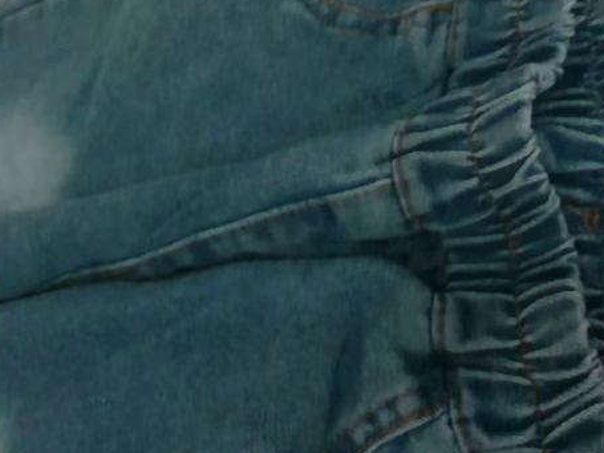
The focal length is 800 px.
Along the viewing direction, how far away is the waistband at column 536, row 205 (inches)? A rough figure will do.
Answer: 9 inches.
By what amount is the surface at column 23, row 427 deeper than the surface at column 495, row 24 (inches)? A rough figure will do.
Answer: 3 inches.
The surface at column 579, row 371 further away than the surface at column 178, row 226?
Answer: No.
